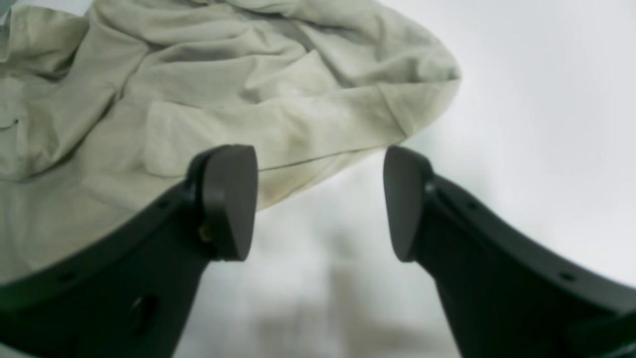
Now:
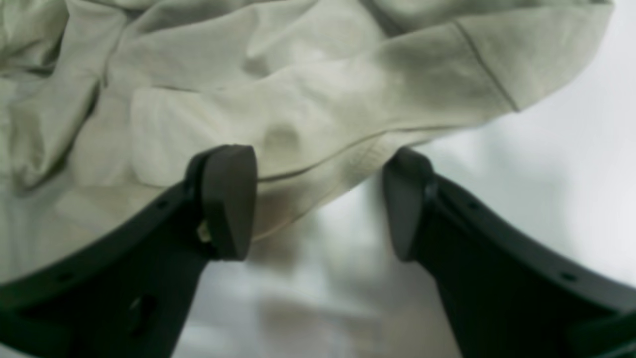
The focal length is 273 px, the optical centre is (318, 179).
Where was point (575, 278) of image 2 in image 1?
on the gripper
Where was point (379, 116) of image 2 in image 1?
[328, 130]
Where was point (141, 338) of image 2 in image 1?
on the gripper
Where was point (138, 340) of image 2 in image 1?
on the gripper
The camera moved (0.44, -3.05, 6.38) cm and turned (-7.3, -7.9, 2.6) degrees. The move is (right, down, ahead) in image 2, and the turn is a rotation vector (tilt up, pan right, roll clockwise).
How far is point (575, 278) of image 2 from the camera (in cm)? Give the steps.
In image 1: it moves with the camera, so can't triangulate
Depth ≈ 5.0 cm
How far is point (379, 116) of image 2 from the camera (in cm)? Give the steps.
In image 1: (328, 130)
Lens distortion: small
With the camera's turn undone = (328, 130) rotated by (7.3, 7.9, -2.6) degrees = (364, 91)
Parallax in y = 91 - 116 = -25 px
Pixels from centre = 91 - 179 = -88 px
Depth = (focal length * move down - pixels from centre * move ahead) / parallax = (273 * (-3.05) - (-88) * 6.38) / (-25) = (-832.65 - (-561.44)) / (-25) = -271.21 / (-25) = 10.8 cm
